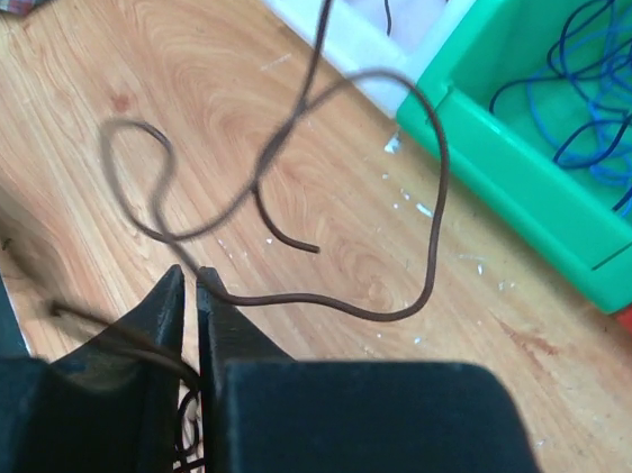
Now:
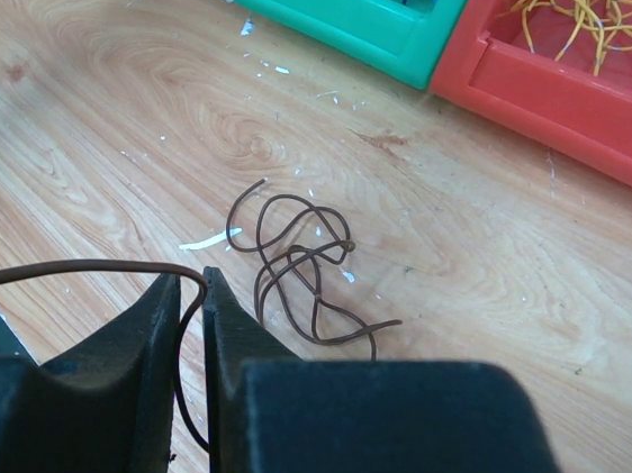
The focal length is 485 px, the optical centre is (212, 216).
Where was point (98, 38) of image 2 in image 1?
[220, 96]
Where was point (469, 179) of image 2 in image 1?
[629, 430]
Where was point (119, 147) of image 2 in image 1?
[217, 234]
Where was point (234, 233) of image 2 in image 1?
hidden
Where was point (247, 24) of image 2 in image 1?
[394, 139]
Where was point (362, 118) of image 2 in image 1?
[508, 303]
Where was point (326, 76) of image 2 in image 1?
[475, 237]
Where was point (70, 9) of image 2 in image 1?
[196, 51]
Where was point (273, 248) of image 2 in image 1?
hidden
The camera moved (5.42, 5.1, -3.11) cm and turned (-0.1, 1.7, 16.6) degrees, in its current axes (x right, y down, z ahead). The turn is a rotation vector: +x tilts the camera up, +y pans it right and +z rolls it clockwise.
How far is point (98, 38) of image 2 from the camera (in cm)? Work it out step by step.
Match in image 1: (220, 96)
Lens distortion: small
Corrected for the turn = (220, 96) rotated by (0.1, -1.7, -16.6) degrees = (171, 100)
Shift in x = 171 - 98 = 73 px
Pixels from centre = 171 - 212 = -41 px
Depth = (focal length * move right - pixels from centre * move ahead) / shift = (485 * 5.42 - (-41) * (-3.11)) / 73 = (2628.7 - 127.51) / 73 = 2501.19 / 73 = 34.3 cm
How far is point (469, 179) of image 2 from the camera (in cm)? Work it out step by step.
Match in image 1: (629, 430)
Lens distortion: small
Corrected for the turn = (629, 430) rotated by (0.1, -1.7, -16.6) degrees = (646, 301)
Shift in x = 646 - 469 = 177 px
Pixels from centre = 646 - 212 = 434 px
Depth = (focal length * move right - pixels from centre * move ahead) / shift = (485 * 5.42 - 434 * (-3.11)) / 177 = (2628.7 - (-1349.74)) / 177 = 3978.44 / 177 = 22.5 cm
